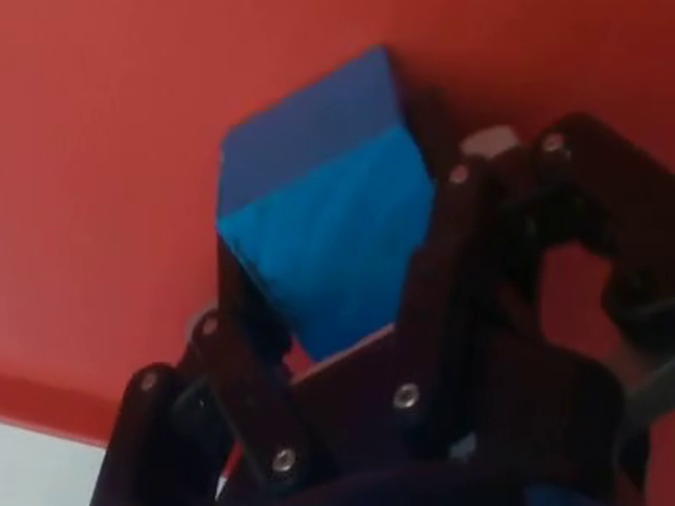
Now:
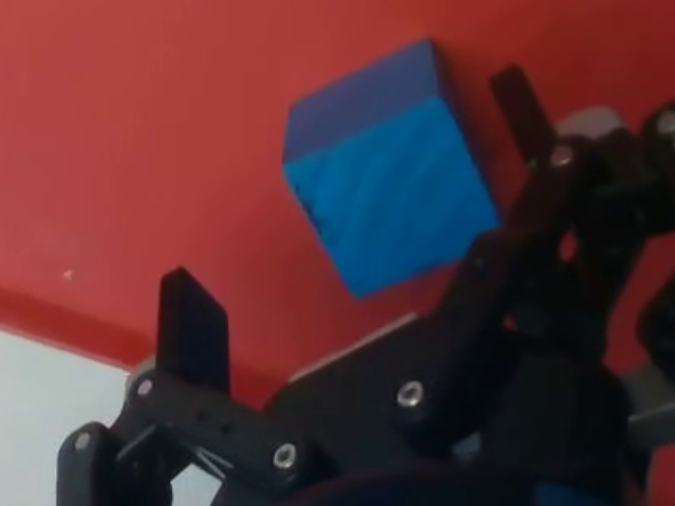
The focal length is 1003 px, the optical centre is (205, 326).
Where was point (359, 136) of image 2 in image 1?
[301, 169]
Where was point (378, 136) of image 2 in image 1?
[324, 168]
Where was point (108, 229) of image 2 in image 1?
[17, 276]
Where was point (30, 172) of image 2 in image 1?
out of view
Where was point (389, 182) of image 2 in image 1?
[343, 223]
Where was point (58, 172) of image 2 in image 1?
out of view
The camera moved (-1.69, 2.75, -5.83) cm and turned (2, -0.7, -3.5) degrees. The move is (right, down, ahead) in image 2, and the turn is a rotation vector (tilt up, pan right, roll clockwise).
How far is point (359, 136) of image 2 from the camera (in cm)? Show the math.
In image 1: (301, 169)
Lens distortion: small
With the camera's turn undone = (301, 169) rotated by (-2, 0.7, 3.5) degrees = (321, 211)
Parallax in y = 211 - 136 = 75 px
Pixels from centre = 211 - 326 = -115 px
Depth = (focal length * move down - pixels from centre * move ahead) / parallax = (1003 * 2.75 - (-115) * (-5.83)) / 75 = (2758.25 - 670.45) / 75 = 2087.8 / 75 = 27.8 cm
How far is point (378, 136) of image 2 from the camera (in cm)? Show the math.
In image 1: (324, 168)
Lens distortion: small
With the camera's turn undone = (324, 168) rotated by (-2, 0.7, 3.5) degrees = (344, 211)
Parallax in y = 211 - 136 = 75 px
Pixels from centre = 211 - 326 = -115 px
Depth = (focal length * move down - pixels from centre * move ahead) / parallax = (1003 * 2.75 - (-115) * (-5.83)) / 75 = (2758.25 - 670.45) / 75 = 2087.8 / 75 = 27.8 cm
